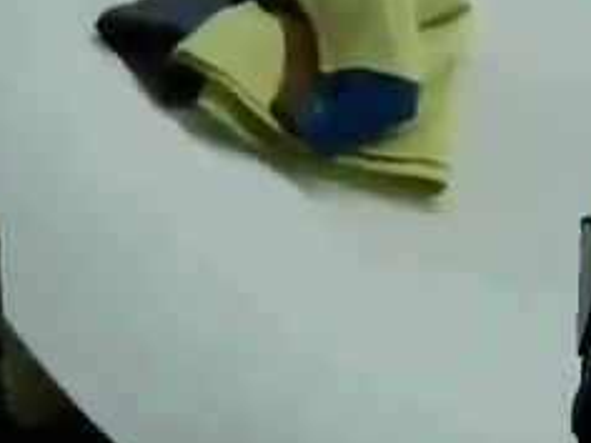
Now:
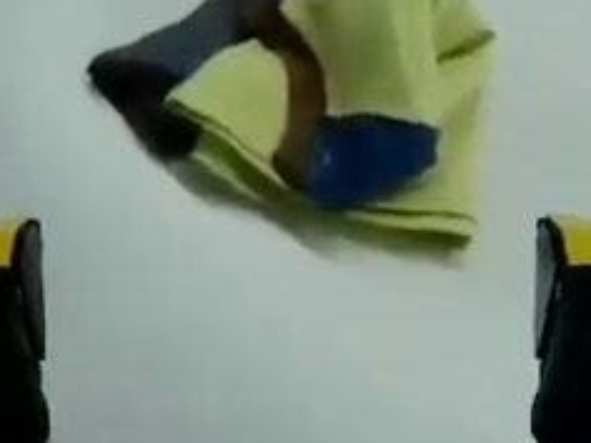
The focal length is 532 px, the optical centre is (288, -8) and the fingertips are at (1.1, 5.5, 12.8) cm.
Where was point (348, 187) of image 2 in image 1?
[338, 134]
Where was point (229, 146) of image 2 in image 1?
[231, 93]
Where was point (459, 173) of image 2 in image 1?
[436, 128]
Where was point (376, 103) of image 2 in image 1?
[365, 60]
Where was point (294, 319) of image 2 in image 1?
[288, 251]
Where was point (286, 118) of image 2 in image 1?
[283, 72]
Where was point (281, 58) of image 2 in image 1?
[279, 20]
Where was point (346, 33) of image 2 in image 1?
out of view
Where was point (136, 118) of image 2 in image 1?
[142, 69]
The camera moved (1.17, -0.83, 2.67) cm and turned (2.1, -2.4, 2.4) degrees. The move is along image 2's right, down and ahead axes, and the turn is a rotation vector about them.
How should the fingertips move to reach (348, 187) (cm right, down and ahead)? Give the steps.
Same point in image 1: (338, 134)
Lens distortion: too large to triangulate
Depth by eye ≈ 21.7 cm
Right of the camera ≈ 2.6 cm
Down from the camera ≈ 8.4 cm
From the fingertips = (right, down, depth) − fingertips = (2.6, 8.4, 21.7) − (1.1, 5.5, 12.8) = (1.5, 2.9, 8.9) cm
Is that point where the fingertips would close? no
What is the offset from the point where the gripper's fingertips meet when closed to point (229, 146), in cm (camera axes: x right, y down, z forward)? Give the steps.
Same point in image 1: (231, 93)
Lens distortion: too large to triangulate
Depth by eye ≈ 23.9 cm
Right of the camera ≈ -2.8 cm
Down from the camera ≈ 7.2 cm
From the fingertips = (right, down, depth) − fingertips = (-2.8, 7.2, 23.9) − (1.1, 5.5, 12.8) = (-3.9, 1.7, 11.1) cm
Is that point where the fingertips would close? no
